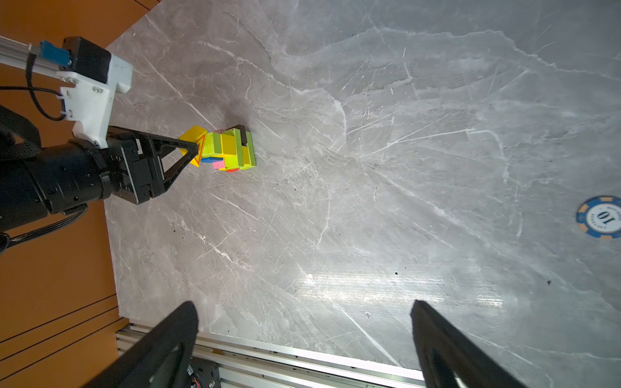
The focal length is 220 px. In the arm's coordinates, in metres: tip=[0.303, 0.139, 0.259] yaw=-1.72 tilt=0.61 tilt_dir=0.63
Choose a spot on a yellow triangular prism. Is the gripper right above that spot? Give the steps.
Yellow triangular prism: pixel (195, 133)
Going straight down, the gripper lands at: (376, 217)
Offset right in the image ≈ -0.242 m
Offset up in the image ≈ 0.115 m
Image right, in the arm's axes = (cos(yaw), sin(yaw)) = (cos(-1.72), sin(-1.72)) = (-0.149, -0.989)
Image up, in the arm's axes = (-sin(yaw), cos(yaw)) = (0.989, -0.149)
Move = offset right × image right + offset up × image up = -0.242 × (-0.149, -0.989) + 0.115 × (0.989, -0.149) = (0.150, 0.222) m
New position = tip + move = (0.303, 0.139) + (0.150, 0.222) = (0.453, 0.361) m
Distance to move = √(0.150² + 0.222²) = 0.268 m
Lined up (within 0.02 m)? 0.268 ≥ 0.02, so no
